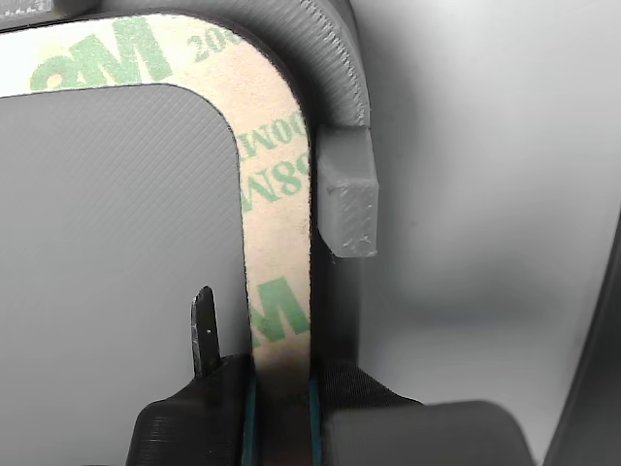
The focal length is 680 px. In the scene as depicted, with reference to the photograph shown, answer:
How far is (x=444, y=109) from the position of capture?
0.521 feet

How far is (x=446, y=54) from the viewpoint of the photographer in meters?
0.15

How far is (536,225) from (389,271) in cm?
4.3

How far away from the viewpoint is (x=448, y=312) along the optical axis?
19.2 centimetres

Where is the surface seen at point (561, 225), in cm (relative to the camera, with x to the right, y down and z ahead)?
(6.7, -0.6, 17.6)

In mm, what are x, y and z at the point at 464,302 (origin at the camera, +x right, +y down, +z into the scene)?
(41, 16, 190)

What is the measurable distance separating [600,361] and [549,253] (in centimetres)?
5.0

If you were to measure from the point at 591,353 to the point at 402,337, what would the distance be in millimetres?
65

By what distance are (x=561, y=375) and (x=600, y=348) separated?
0.02 metres

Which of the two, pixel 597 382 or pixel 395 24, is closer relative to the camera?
pixel 395 24

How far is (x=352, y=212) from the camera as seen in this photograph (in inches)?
3.81

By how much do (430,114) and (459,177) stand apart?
0.02 meters

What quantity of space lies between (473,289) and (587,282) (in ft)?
0.12

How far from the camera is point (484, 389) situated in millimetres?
210

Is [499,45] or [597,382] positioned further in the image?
[597,382]

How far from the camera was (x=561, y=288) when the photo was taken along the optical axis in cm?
18.8

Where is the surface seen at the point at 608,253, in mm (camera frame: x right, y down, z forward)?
(85, 2, 181)

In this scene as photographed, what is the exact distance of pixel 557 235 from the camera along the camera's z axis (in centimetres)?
17.8

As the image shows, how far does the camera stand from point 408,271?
18.5 cm

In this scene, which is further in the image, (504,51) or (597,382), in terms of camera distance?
(597,382)

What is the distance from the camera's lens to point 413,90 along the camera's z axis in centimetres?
15.6
